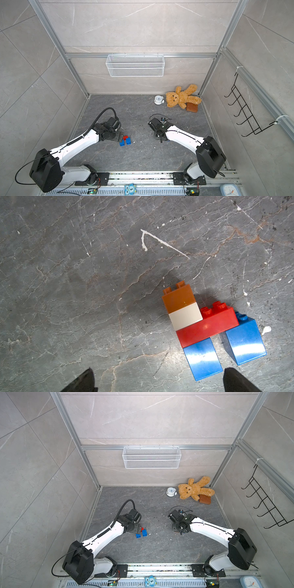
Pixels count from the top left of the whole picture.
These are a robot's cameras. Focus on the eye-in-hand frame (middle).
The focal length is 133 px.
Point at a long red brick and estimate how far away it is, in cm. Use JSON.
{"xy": [207, 327], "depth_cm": 13.8}
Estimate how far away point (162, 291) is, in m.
0.169
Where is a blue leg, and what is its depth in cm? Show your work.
Position in the image: (202, 359)
Opposite edges: (196, 343), (209, 376)
Span in the image = √((209 − 196)² + (376 − 343)²) = 35 px
True span ≈ 3.7 cm
Depth = focal length × true span ÷ span in the image = 133 × 3.7 ÷ 35 = 14.1 cm
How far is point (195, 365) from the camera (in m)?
0.143
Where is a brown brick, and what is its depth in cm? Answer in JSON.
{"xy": [178, 297], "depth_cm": 13.7}
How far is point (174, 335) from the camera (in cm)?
17.3
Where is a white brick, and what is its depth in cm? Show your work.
Position in the image: (186, 318)
Opposite edges: (171, 322), (199, 310)
Span in the image = √((199 − 171)² + (322 − 310)²) = 30 px
True span ≈ 3.1 cm
Depth = focal length × true span ÷ span in the image = 133 × 3.1 ÷ 30 = 13.7 cm
